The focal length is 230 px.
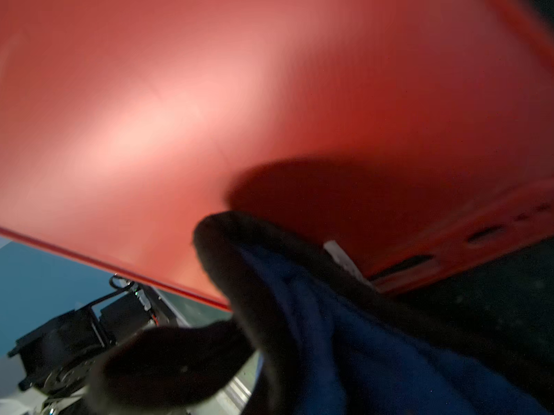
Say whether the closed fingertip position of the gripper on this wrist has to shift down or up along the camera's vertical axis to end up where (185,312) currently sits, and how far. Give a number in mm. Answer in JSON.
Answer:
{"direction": "down", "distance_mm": 79}

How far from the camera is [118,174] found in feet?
0.251

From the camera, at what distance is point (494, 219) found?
59 millimetres

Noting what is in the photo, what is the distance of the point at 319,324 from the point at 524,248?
0.063m

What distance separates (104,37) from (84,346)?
45.7 centimetres

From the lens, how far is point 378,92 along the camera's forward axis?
0.046 m

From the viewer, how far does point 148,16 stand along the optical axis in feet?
0.145

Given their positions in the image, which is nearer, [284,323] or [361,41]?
[361,41]

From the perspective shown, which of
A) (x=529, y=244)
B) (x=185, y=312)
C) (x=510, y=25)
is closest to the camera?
(x=510, y=25)

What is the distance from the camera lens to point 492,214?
0.059 metres

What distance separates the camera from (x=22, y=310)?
560 millimetres

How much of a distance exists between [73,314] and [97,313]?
0.100 ft

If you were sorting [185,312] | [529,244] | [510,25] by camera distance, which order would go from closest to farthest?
[510,25]
[529,244]
[185,312]

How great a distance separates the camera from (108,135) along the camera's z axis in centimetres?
6.5

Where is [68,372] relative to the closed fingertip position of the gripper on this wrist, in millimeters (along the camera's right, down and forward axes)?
(-286, 160, 253)

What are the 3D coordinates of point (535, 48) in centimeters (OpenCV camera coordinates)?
(4.6, -2.6, 3.6)

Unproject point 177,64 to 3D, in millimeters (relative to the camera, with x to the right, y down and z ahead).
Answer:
(-20, -28, 49)

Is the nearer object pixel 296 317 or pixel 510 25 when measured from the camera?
pixel 510 25

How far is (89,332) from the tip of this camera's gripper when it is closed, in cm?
42.3

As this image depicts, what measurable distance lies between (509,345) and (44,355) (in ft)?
1.588

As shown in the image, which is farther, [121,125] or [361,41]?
[121,125]

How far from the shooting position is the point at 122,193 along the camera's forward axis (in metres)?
0.083

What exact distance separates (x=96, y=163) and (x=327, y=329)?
84mm

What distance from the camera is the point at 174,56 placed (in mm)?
48

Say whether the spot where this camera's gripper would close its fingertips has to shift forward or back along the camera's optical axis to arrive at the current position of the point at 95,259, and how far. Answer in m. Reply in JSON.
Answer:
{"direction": "forward", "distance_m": 0.020}

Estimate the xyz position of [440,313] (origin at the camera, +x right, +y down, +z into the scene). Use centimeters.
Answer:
(6.2, 3.7, 8.5)

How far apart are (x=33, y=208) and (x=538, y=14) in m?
0.145
